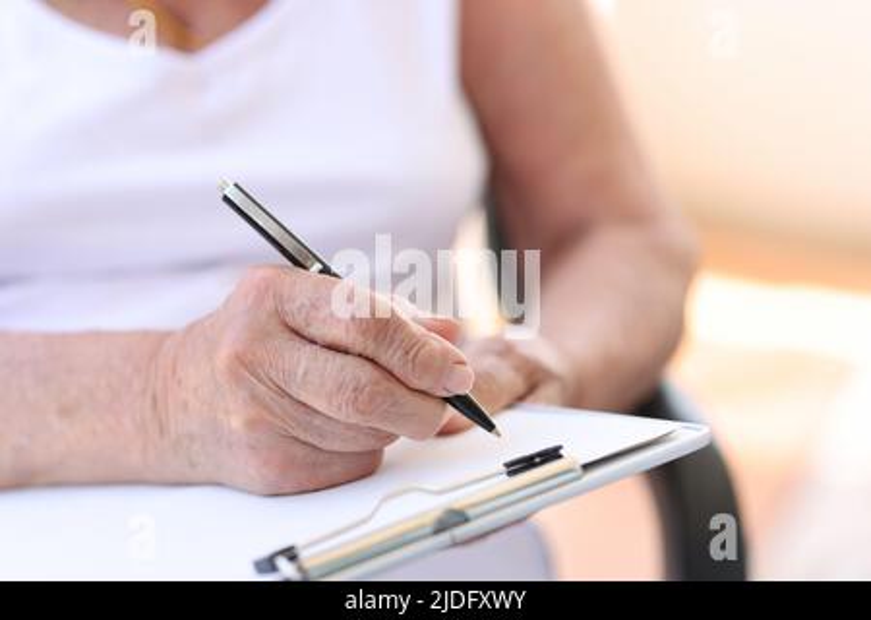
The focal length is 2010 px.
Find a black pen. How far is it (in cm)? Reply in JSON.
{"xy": [324, 268], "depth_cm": 80.4}
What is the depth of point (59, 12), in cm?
100.0
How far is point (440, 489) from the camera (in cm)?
78.3
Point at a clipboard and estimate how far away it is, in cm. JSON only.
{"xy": [471, 506], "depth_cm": 75.6}
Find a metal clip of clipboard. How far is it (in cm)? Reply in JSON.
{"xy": [420, 524], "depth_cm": 74.3}
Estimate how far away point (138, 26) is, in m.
1.012
